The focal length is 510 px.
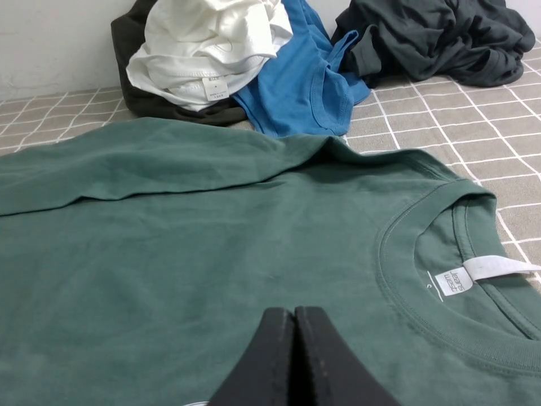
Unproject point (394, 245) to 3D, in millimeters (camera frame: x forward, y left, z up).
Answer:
(370, -90, -31)

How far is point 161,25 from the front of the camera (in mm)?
613

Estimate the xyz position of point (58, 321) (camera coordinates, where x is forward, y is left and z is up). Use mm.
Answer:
(352, 145, -81)

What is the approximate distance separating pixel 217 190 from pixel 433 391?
271 millimetres

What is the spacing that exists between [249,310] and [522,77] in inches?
18.40

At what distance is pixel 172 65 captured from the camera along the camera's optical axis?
0.583 metres

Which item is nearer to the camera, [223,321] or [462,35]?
[223,321]

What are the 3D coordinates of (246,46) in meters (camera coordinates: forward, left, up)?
(0.563, 0.026, 0.171)

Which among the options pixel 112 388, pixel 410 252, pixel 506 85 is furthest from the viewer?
pixel 506 85

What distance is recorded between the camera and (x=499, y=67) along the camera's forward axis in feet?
1.920

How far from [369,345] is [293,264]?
91 mm

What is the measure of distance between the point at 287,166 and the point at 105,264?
0.179 metres

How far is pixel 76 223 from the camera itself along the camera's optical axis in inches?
17.91

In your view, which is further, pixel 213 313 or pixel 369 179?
pixel 369 179

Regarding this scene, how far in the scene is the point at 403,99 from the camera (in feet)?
1.956

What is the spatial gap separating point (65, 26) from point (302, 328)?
75.1 cm

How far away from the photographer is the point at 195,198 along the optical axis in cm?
46.8

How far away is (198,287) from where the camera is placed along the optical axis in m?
0.361

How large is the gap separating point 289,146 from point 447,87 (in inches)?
9.57

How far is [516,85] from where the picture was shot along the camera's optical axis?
590 mm

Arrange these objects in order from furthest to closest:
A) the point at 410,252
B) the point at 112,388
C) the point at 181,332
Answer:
the point at 410,252, the point at 181,332, the point at 112,388

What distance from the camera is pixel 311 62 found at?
595 mm

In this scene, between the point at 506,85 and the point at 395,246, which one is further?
the point at 506,85
